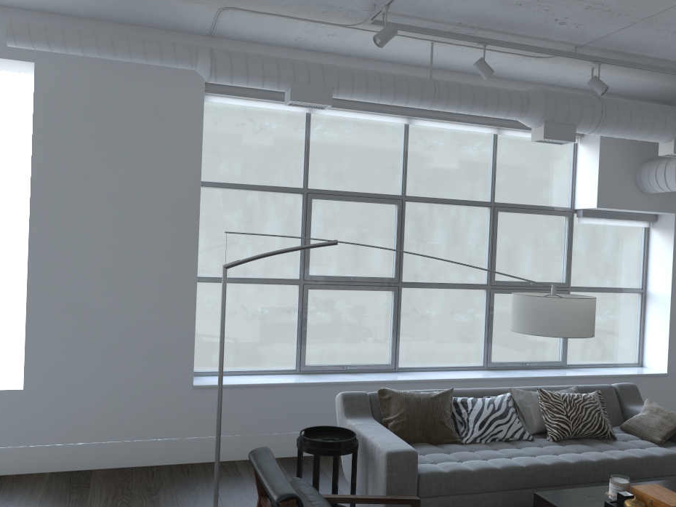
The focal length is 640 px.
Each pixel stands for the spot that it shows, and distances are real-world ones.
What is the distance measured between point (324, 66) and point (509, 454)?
9.36ft

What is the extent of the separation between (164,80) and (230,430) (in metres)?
2.69

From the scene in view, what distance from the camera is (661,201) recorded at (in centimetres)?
623

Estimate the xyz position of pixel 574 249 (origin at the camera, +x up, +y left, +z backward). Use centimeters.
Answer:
(15, -972, -2637)

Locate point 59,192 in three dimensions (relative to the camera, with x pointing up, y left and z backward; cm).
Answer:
(43, 197, -458)

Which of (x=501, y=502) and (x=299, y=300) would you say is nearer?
(x=501, y=502)

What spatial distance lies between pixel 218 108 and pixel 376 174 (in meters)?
6.53

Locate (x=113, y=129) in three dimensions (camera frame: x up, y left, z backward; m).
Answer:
(0.90, 1.62, -4.68)

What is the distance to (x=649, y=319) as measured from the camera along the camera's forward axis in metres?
6.53

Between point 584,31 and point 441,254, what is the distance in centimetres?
1966

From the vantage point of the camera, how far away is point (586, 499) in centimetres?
336

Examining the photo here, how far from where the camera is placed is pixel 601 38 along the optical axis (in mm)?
4523

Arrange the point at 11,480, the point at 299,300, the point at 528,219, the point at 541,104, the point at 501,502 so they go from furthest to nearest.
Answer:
the point at 528,219 → the point at 299,300 → the point at 541,104 → the point at 11,480 → the point at 501,502

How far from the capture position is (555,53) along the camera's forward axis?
4.67 meters

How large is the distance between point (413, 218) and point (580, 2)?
18974 mm

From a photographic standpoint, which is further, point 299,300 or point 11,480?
point 299,300

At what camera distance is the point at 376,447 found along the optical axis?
3750 mm

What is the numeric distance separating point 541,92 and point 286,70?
2.01m

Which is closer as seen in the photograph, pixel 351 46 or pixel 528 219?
pixel 351 46

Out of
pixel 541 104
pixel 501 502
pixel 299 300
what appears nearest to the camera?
pixel 501 502

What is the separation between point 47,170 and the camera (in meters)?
4.55

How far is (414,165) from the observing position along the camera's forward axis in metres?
23.6

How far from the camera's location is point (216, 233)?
1871cm
